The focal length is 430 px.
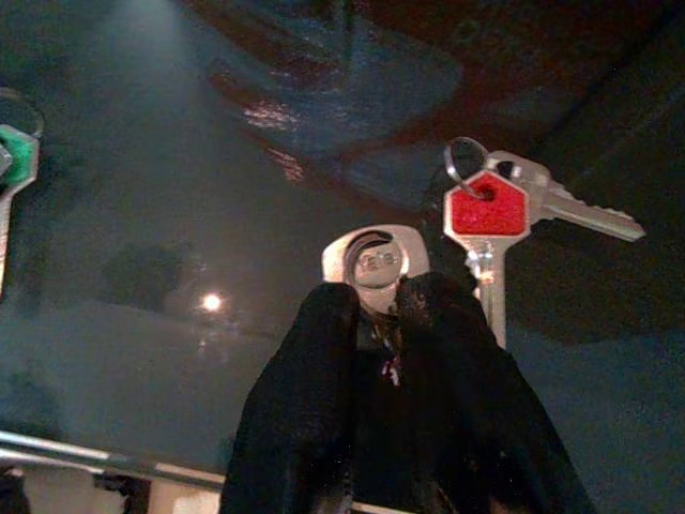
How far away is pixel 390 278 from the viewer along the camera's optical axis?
0.365ft

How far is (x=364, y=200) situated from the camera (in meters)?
0.133

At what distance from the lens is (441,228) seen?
110 millimetres

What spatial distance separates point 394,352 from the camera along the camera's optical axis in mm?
104

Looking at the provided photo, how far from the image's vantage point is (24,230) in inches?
4.85

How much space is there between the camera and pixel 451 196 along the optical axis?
0.110 meters

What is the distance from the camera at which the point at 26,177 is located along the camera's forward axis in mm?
119

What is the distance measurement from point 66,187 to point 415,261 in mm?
106

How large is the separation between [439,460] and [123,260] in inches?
3.94

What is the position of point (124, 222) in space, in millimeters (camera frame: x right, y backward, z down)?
(-64, -127, -9)

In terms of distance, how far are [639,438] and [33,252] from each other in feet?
0.545

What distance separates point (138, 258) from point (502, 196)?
0.101m

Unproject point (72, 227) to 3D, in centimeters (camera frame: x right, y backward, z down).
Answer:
(-7.9, -12.5, -0.7)

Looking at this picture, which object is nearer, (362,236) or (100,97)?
(362,236)

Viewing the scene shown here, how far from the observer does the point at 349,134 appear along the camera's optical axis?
0.145 m

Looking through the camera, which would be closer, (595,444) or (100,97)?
(595,444)

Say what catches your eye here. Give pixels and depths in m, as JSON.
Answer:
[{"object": "silver key", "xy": [375, 260], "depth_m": 0.113}, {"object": "red-headed key", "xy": [491, 209], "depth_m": 0.109}]

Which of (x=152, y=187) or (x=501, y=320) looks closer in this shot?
(x=501, y=320)
